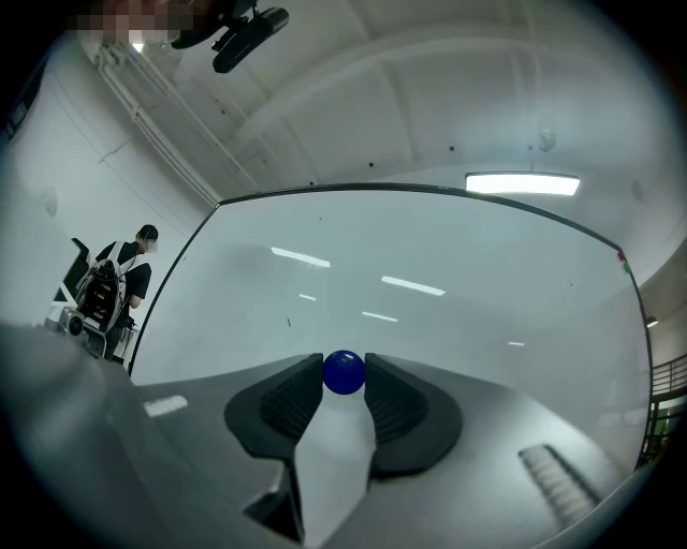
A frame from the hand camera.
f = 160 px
<question>Compute the depth of the surface at (x=331, y=211) in camera coordinates.</question>
<answer>Approx. 26 cm</answer>
<question>What's the camera's distance to the surface at (x=465, y=163)?</question>
<answer>Approx. 149 cm</answer>
<question>Based on this photo, what's the distance between the surface at (x=381, y=316) and the surface at (x=465, y=163)?</question>
<answer>Approx. 241 cm</answer>
<question>Range to the surface at (x=260, y=146)?</question>
<answer>Approx. 201 cm</answer>
<question>Estimate the camera's range to the surface at (x=381, y=316).</question>
<answer>Approx. 16 cm</answer>
<question>Quick one: depth of the surface at (x=312, y=202)?</question>
<answer>Approx. 29 cm</answer>
<question>What's the distance from my viewpoint to the surface at (x=464, y=175)?</question>
<answer>Approx. 147 cm</answer>
